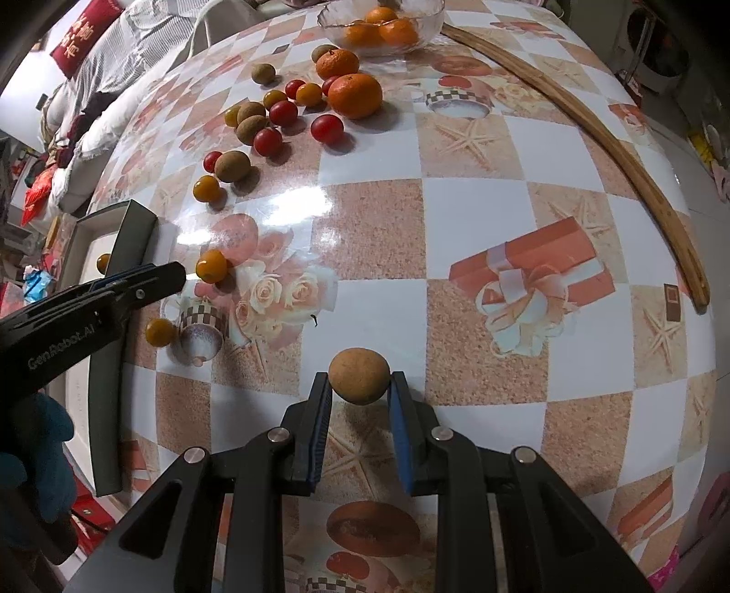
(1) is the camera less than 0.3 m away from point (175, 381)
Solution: Yes
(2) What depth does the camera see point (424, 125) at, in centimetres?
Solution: 16 cm
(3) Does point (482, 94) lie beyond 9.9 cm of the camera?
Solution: Yes
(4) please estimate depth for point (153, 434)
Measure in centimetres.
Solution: 17 cm
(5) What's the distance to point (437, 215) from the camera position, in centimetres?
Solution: 14 cm
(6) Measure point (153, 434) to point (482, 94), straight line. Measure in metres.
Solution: 0.38 m
